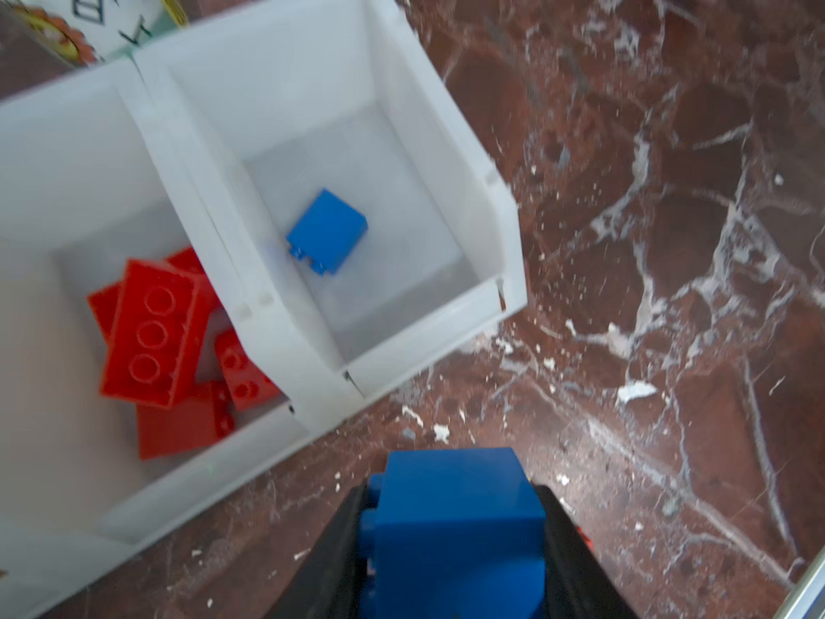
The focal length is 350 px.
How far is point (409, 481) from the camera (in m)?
0.09
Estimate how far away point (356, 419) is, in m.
0.21
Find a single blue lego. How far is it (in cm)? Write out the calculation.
Pixel: (327, 230)
Edge pixels: (306, 261), (348, 204)
Size in pixels = √((348 − 306)² + (261 − 204)²) = 71 px
True size ≈ 4.1 cm
Depth = focal length × true size / size in pixels = 350 × 4.1 / 71 = 20.2 cm
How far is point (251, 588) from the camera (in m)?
0.19
